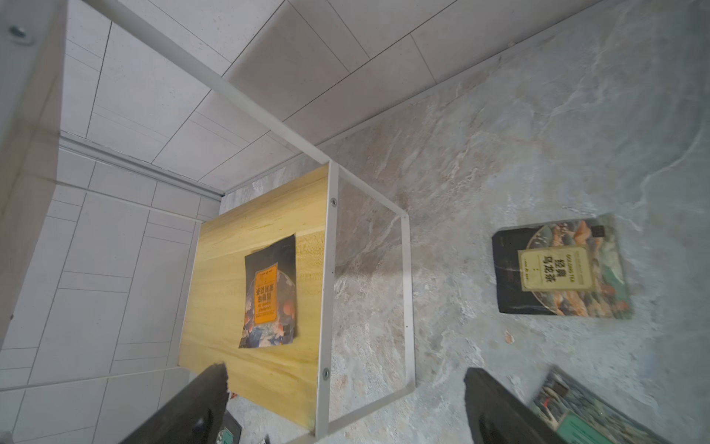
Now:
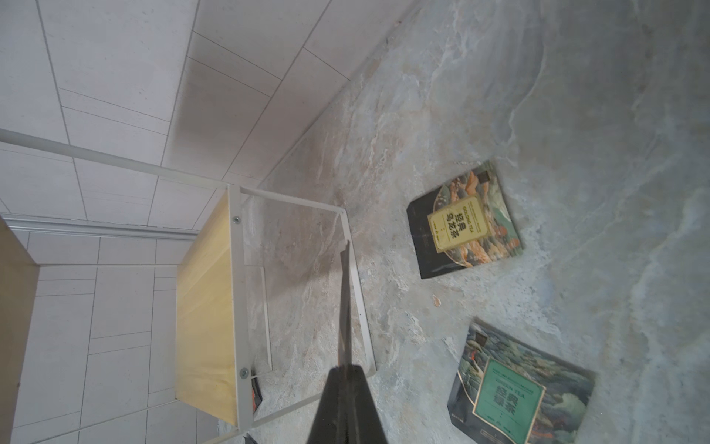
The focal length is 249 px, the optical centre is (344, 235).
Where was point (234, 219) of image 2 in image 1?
[332, 200]
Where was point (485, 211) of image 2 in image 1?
[593, 265]
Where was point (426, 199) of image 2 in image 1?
[520, 234]
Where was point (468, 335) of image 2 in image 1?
[545, 381]
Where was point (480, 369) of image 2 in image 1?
[555, 418]
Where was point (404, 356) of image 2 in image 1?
[456, 381]
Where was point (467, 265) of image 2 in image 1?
[558, 313]
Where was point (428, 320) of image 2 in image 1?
[495, 353]
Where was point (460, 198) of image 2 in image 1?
[565, 244]
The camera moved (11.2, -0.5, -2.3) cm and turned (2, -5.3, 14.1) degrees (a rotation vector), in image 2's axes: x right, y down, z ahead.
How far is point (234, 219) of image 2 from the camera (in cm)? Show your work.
Same point in image 1: (332, 200)
Lens distortion: small
With the camera's turn undone = (332, 200) rotated by (-2, 5.3, -14.1) degrees = (348, 210)
Disparity in x = 348 − 234 = 114 px
Pixels from centre = 348 − 344 = 4 px
Depth = (focal length × move right − pixels from centre × move ahead) / disparity = (249 × 11.2 − 4 × (-2.3)) / 114 = (2788.8 − (-9.2)) / 114 = 2798 / 114 = 24.5 cm
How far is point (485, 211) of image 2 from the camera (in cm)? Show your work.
Same point in image 1: (593, 265)
Lens distortion: small
With the camera's turn undone = (593, 265) rotated by (-2, 5.3, -14.1) degrees = (645, 206)
Disparity in x = 645 − 485 = 160 px
Pixels from centre = 645 − 344 = 301 px
Depth = (focal length × move right − pixels from centre × move ahead) / disparity = (249 × 11.2 − 301 × (-2.3)) / 160 = (2788.8 − (-692.3)) / 160 = 3481.1 / 160 = 21.8 cm
